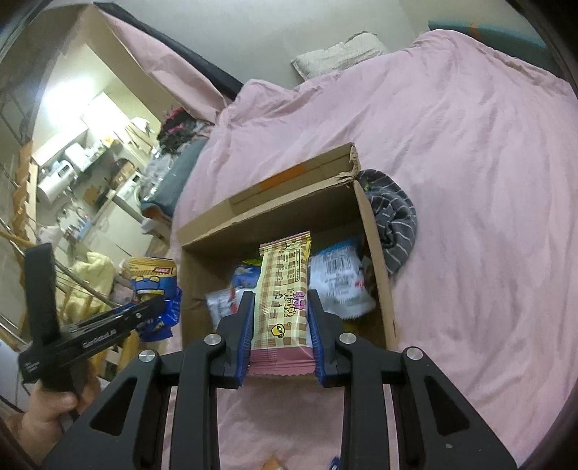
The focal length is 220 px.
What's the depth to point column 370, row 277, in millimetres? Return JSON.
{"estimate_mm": 215}

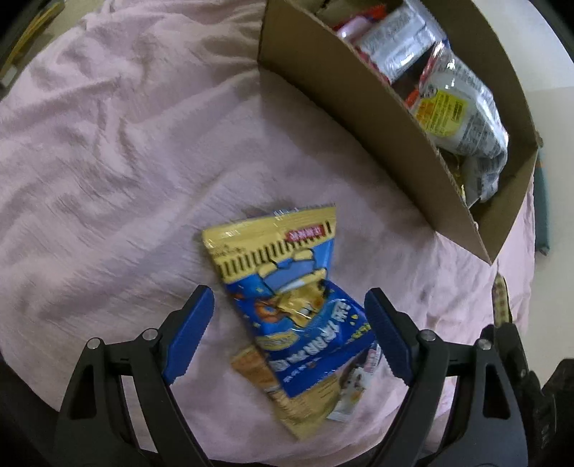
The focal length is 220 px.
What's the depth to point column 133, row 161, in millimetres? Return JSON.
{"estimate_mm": 100}

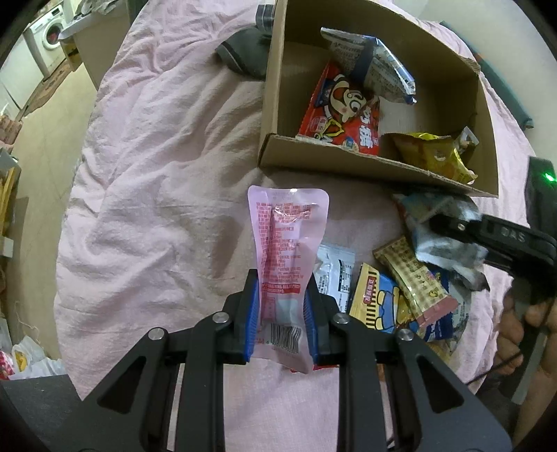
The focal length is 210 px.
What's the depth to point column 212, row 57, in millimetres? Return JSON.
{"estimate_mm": 222}

